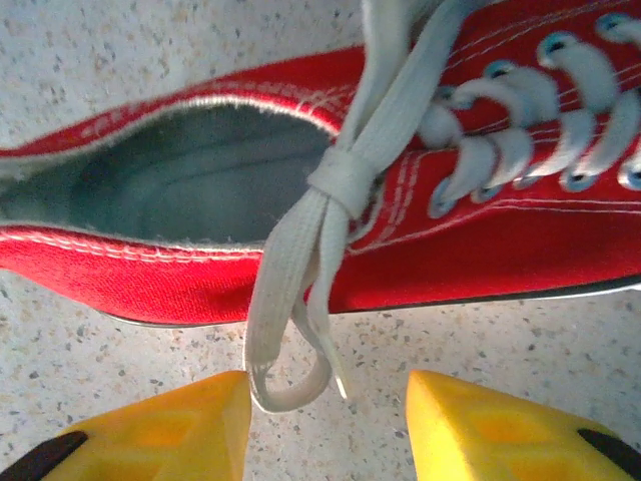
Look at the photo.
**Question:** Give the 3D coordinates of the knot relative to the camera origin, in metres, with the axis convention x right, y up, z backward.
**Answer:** (0.004, 0.011, -0.067)

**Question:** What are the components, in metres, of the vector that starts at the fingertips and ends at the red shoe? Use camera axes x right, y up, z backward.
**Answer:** (0.041, 0.033, -0.010)

